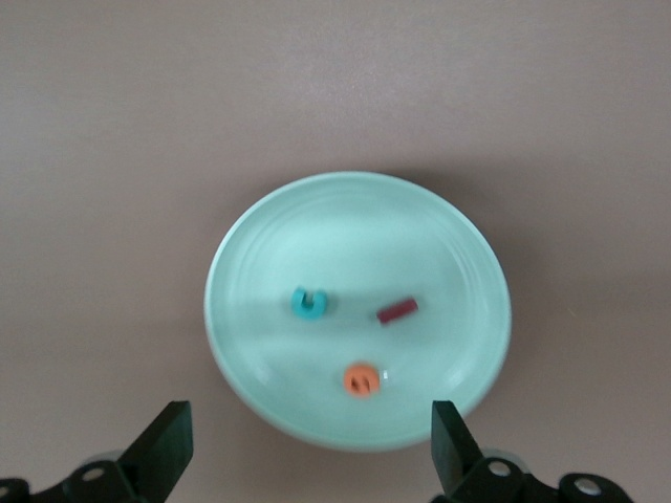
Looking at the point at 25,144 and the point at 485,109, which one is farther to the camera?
the point at 25,144

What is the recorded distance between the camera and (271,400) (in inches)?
11.57

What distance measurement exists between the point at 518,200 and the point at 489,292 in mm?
61

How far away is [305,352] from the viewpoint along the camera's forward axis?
295 millimetres

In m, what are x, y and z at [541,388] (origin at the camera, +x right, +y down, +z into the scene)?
(0.147, 0.096, 0.293)

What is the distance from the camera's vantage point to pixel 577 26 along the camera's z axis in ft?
0.732

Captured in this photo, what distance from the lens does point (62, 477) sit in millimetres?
369

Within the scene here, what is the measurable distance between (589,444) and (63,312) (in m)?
0.416

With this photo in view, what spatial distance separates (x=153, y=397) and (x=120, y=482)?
25.8cm

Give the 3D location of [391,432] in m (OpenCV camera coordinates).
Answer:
(0.038, 0.126, 0.290)

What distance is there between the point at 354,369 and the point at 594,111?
0.223 m

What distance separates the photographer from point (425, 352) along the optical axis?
0.285 m

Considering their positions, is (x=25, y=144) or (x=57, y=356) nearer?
(x=25, y=144)

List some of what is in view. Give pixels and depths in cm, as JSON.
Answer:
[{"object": "green plate", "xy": [418, 210], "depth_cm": 24.8}]

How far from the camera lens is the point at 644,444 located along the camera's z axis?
0.978 feet

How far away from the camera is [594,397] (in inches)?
11.43

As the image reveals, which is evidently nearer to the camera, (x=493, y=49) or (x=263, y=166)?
(x=493, y=49)

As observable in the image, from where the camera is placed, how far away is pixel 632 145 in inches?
9.37
